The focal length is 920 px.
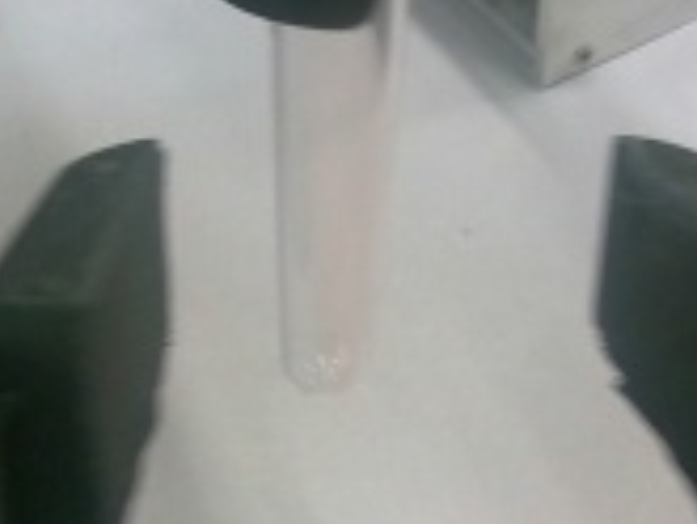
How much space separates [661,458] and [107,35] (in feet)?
0.817

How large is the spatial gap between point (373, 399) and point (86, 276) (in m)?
0.176

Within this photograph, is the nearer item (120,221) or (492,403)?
(120,221)

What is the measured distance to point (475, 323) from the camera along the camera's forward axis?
0.257 metres

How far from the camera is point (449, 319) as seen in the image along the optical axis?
0.848ft

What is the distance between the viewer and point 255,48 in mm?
338

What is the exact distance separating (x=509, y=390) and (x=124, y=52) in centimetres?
19.7

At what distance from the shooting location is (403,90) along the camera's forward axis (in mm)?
316

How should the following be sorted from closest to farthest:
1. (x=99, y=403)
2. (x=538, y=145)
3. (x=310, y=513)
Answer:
(x=99, y=403) < (x=310, y=513) < (x=538, y=145)

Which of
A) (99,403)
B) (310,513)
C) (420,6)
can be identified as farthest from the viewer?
(420,6)

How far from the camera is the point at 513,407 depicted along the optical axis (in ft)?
0.789

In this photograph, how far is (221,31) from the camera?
347mm

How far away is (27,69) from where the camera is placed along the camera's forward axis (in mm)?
343

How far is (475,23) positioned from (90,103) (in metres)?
0.143

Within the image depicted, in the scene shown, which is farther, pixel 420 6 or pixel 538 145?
pixel 420 6

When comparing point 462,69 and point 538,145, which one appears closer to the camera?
point 538,145

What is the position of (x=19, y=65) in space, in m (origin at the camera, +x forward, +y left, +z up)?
(0.344, 0.126, 0.075)

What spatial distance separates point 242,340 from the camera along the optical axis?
0.854ft

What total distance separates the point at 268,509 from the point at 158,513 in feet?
0.091

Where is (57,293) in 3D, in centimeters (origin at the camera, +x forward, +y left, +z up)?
(7.2, 2.3, -0.2)

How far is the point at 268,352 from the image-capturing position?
25.7 cm

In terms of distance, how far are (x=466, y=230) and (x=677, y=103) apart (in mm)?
88

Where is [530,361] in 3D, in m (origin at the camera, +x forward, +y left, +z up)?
(0.248, -0.048, -0.026)
